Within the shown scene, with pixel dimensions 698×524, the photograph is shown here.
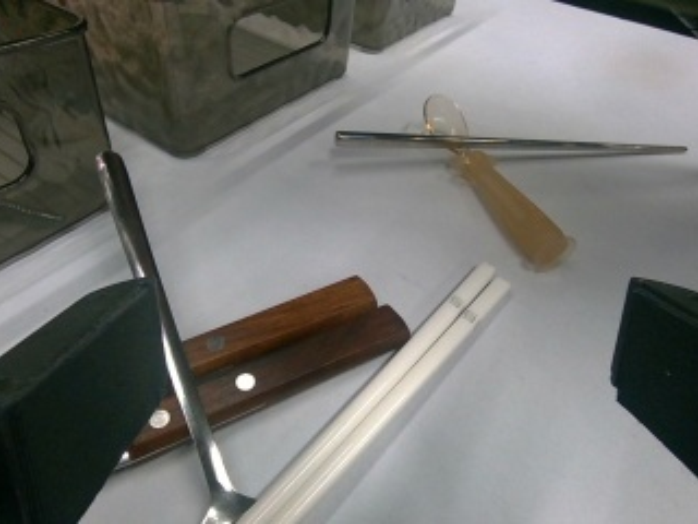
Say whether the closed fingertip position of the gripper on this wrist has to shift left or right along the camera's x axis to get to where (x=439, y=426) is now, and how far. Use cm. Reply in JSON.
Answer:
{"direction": "right", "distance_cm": 2.0}

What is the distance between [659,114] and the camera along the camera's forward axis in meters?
0.348

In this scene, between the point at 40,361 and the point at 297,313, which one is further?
the point at 297,313

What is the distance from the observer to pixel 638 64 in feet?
1.370

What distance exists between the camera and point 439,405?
0.519 ft

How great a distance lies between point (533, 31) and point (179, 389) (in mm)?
454

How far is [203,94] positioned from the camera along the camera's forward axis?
22.4 centimetres

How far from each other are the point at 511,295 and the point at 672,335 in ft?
0.436

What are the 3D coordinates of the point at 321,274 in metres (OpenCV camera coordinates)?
(-0.011, 0.005, 0.194)

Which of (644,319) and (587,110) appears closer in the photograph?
(644,319)

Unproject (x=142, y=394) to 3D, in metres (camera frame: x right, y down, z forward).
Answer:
(-0.035, 0.022, 0.079)

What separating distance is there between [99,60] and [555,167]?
251 millimetres

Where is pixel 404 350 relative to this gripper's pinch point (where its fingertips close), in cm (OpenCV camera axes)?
(1.0, 2.5, 5.5)

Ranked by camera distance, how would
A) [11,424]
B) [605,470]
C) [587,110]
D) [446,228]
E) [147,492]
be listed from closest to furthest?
[11,424]
[147,492]
[605,470]
[446,228]
[587,110]

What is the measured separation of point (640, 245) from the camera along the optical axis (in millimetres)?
235

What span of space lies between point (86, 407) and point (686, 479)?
0.175 meters

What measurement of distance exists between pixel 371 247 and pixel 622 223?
0.138 meters

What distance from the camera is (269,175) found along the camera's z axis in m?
0.236

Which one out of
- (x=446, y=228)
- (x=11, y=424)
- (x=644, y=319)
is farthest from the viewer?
(x=446, y=228)

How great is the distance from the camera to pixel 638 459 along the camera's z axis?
0.154 m

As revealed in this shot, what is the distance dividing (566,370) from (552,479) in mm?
44

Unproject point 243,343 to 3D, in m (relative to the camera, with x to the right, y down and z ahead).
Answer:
(-0.035, 0.027, 0.155)

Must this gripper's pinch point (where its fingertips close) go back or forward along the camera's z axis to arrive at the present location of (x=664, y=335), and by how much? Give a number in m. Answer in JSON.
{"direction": "back", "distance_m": 0.043}

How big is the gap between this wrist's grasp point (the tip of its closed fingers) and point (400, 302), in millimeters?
77

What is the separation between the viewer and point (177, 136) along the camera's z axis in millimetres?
228

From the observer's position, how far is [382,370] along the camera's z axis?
0.162 meters

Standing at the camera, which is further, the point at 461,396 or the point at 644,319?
the point at 461,396
